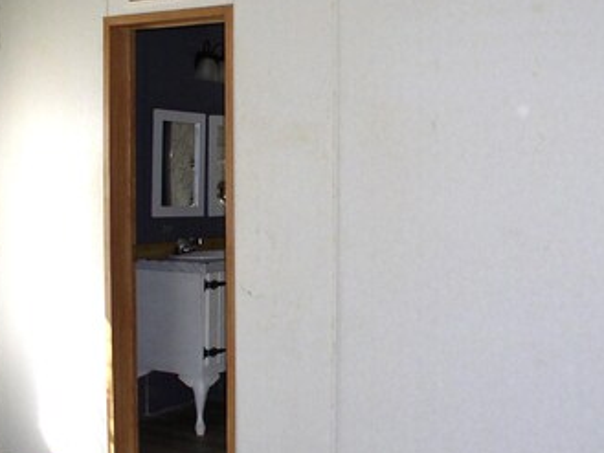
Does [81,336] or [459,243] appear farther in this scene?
[81,336]

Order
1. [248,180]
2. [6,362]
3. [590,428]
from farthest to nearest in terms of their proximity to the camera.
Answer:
[6,362] → [248,180] → [590,428]

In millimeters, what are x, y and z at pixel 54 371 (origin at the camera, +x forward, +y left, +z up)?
(4842, 1247, -729)

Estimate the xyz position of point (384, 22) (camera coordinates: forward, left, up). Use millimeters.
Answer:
(3829, -330, 815)

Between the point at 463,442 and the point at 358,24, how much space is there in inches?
67.2

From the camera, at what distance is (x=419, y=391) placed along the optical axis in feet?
12.5

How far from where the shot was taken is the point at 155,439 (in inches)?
216

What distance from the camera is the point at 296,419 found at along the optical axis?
409 cm

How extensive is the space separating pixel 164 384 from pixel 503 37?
3.44 m

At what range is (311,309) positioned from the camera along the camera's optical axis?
4041 millimetres

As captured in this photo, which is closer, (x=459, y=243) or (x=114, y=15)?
(x=459, y=243)

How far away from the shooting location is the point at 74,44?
185 inches

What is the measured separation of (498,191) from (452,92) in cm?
42

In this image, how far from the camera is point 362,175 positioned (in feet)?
12.8

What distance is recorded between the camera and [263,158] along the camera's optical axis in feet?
13.6

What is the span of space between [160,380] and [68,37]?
2.35 meters

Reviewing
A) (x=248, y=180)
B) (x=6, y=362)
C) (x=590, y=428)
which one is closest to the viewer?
(x=590, y=428)

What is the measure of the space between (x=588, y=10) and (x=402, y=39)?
722mm

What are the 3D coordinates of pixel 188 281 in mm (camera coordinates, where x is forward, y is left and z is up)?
(5463, 647, -312)

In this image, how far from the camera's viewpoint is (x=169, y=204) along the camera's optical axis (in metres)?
6.05

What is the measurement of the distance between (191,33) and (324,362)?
3.04m

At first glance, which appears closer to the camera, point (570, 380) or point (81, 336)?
point (570, 380)

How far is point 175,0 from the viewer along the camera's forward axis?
4338 mm
